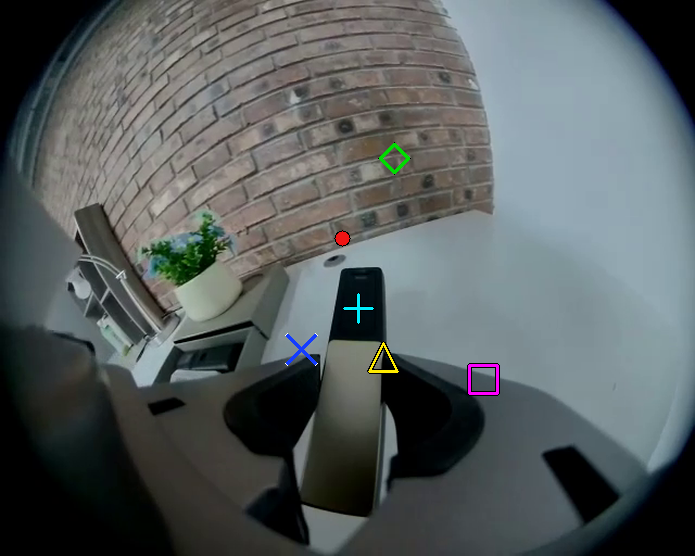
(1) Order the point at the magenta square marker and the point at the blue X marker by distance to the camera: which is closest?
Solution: The point at the magenta square marker.
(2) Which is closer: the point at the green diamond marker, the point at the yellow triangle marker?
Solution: The point at the yellow triangle marker.
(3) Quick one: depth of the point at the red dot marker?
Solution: 17.6 inches.
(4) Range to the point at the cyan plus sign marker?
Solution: 4.7 inches.
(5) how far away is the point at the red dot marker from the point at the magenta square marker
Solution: 17.0 inches.
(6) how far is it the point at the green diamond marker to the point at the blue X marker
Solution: 18.0 inches.
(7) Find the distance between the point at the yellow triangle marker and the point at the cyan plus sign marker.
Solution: 1.5 inches.
